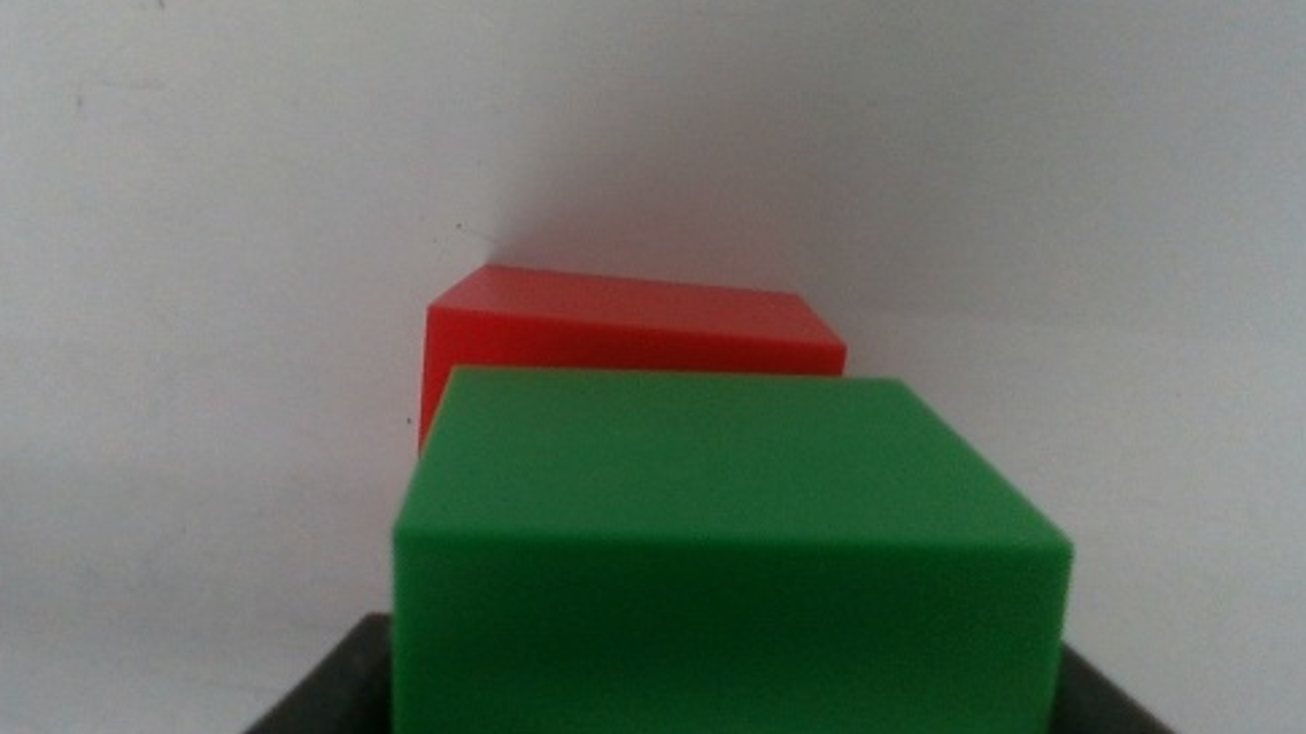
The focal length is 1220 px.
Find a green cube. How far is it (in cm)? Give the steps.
Pixel: (735, 581)
Edges: (398, 619), (1061, 619)
Size in pixels = 1061 − 398 = 663 px
True size ≈ 5.3 cm
Depth = focal length × true size / size in pixels = 1220 × 5.3 / 663 = 9.8 cm
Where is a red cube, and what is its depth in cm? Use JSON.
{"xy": [524, 317], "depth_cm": 15.5}
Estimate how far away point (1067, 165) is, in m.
0.184
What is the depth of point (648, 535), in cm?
9.6
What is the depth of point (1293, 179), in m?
0.183
